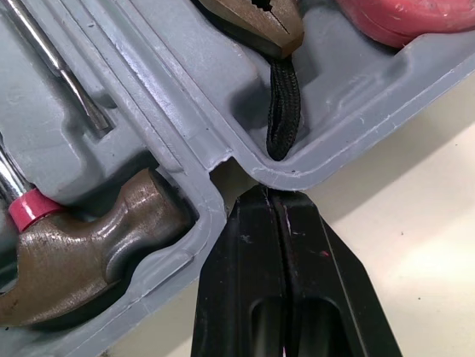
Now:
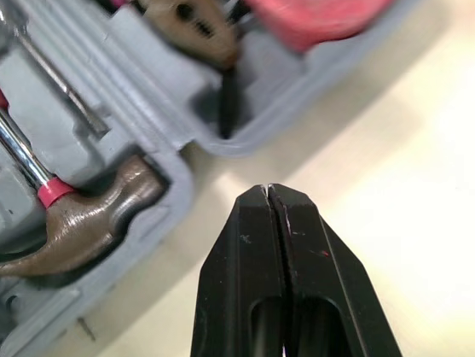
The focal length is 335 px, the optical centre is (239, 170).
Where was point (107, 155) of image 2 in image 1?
[109, 162]
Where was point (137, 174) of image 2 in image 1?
[145, 201]
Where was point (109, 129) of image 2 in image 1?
[113, 126]
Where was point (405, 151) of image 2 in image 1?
out of view
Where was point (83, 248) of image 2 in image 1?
[65, 295]
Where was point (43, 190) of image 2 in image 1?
[17, 207]
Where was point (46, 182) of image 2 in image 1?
[21, 194]
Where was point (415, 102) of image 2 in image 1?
out of view
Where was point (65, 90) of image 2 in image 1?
[55, 66]
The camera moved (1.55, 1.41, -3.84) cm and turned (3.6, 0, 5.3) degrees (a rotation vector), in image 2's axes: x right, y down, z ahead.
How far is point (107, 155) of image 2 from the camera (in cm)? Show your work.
In image 1: (109, 162)
Lens distortion: small
With the camera's turn undone = (109, 162) rotated by (-3.6, 0, -5.3) degrees = (110, 195)
Shift in y = 195 - 155 = 40 px
Pixels from centre = 195 - 170 = 25 px
Depth = (focal length · move down - pixels from centre · move ahead) / shift = (335 · 1.41 - 25 · (-3.84)) / 40 = (472.35 - (-96)) / 40 = 568.35 / 40 = 14.2 cm
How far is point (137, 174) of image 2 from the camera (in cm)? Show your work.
In image 1: (145, 201)
Lens distortion: small
With the camera's turn undone = (145, 201) rotated by (-3.6, 0, -5.3) degrees = (148, 231)
Shift in y = 231 - 174 = 57 px
Pixels from centre = 231 - 170 = 61 px
Depth = (focal length · move down - pixels from centre · move ahead) / shift = (335 · 1.41 - 61 · (-3.84)) / 57 = (472.35 - (-234.24)) / 57 = 706.59 / 57 = 12.4 cm
